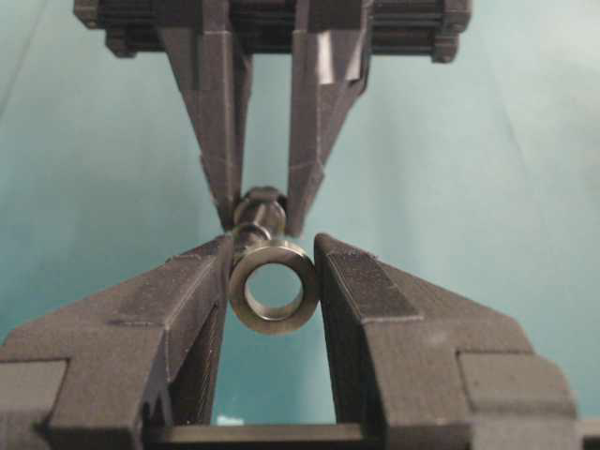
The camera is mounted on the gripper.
The z-distance from the camera to the shaft seen at 258,214 is 17.2 cm.
The range from the camera to the washer seen at 274,287 is 29.8 cm.
The direct distance between the shaft seen at 258,214 and the washer seen at 274,287 works out to 13.0 cm.
Between point 471,94 and point 583,337, the one that comes first in depth is point 583,337.
In this photo, of point 383,314 and point 270,165, the more distant one is point 270,165.
